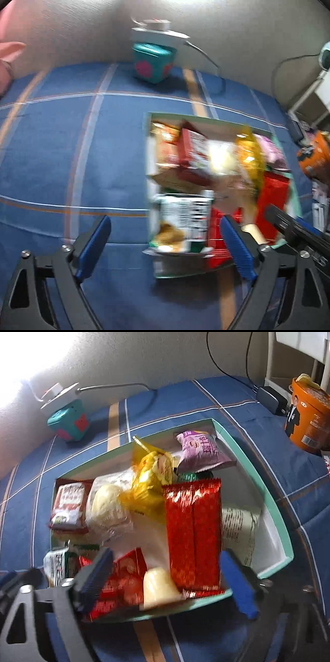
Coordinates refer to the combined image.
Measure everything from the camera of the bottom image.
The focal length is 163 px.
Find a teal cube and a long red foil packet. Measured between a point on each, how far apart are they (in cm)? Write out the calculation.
Teal cube: pixel (69, 421), depth ≈ 27.3 cm
Long red foil packet: pixel (193, 530), depth ≈ 15.1 cm
Offset across the image ≈ 31.2 cm
Depth offset = 27.3 − 15.1 = 12.2 cm
Distance = √(offset across the image² + depth offset²) = √(31.2² + 12.2²) = 33.5 cm
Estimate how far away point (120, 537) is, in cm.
20.3
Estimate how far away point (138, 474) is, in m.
0.190
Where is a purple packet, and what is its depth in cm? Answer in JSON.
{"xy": [202, 448], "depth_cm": 17.1}
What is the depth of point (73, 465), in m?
0.289
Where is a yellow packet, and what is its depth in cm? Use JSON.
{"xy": [149, 480], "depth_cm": 17.5}
